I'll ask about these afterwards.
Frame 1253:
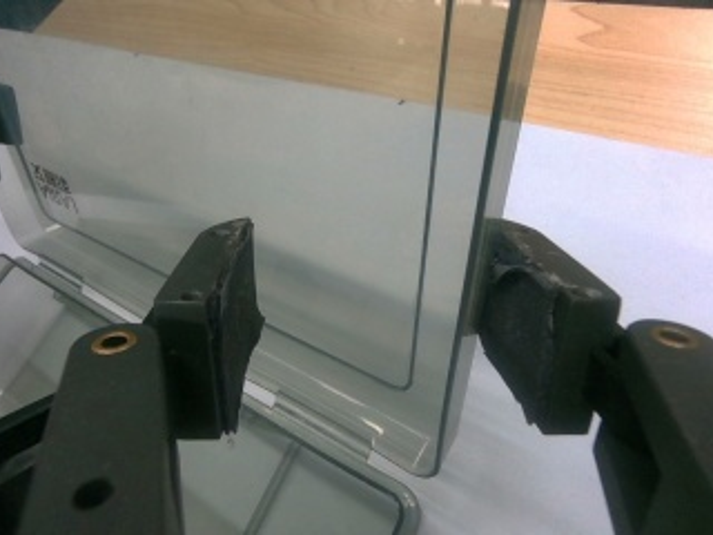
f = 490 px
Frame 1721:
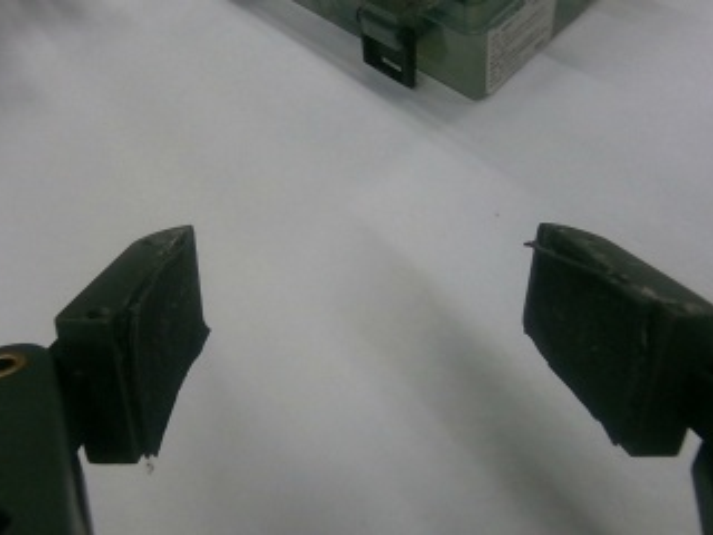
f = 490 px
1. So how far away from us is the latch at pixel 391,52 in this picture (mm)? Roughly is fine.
186 mm.
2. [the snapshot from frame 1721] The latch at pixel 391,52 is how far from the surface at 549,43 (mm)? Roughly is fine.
62 mm.
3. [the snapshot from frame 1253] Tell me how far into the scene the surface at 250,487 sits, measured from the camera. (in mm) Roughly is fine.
163 mm.
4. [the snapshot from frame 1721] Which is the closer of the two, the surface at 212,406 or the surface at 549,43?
The surface at 212,406.
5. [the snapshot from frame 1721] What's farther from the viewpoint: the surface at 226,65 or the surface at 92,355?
The surface at 226,65.
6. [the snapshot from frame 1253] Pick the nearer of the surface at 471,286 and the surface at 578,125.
The surface at 471,286.
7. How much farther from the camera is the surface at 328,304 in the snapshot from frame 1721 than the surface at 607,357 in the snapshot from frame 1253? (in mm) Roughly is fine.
84 mm.
